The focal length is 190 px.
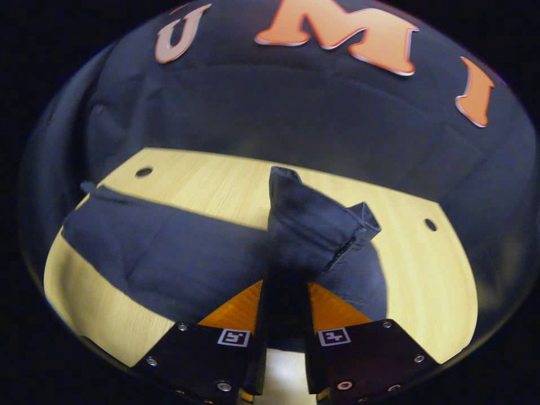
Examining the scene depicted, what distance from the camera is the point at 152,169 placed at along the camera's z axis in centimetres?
44.1

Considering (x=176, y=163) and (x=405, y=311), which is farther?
(x=176, y=163)

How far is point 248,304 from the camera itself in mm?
97

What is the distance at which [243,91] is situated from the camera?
370 mm

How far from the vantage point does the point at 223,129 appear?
46.5 cm

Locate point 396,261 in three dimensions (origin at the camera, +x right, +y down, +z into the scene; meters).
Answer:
(0.255, 0.134, 0.282)

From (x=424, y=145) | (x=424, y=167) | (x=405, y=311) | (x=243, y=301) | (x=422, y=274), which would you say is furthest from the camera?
(x=424, y=167)

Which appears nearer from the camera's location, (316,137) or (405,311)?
(405,311)

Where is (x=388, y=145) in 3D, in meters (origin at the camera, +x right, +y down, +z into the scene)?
(0.314, -0.178, 0.387)

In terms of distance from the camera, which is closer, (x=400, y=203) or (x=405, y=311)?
(x=405, y=311)

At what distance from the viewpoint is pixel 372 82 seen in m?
0.28

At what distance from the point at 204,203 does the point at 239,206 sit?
74mm

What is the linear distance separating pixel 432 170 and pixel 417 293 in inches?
16.90

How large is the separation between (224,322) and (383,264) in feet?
1.04

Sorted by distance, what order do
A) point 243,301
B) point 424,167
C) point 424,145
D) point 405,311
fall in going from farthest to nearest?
point 424,167 → point 424,145 → point 405,311 → point 243,301

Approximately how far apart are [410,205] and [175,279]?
63.5cm

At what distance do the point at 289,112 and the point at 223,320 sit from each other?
46.3 cm

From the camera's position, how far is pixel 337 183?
474 mm

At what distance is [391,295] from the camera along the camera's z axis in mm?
222

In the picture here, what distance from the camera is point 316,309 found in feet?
0.29

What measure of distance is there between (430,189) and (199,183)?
728 millimetres

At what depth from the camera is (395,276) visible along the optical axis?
0.25 meters

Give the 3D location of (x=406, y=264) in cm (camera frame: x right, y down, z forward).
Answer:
(28.3, 14.5, 27.6)
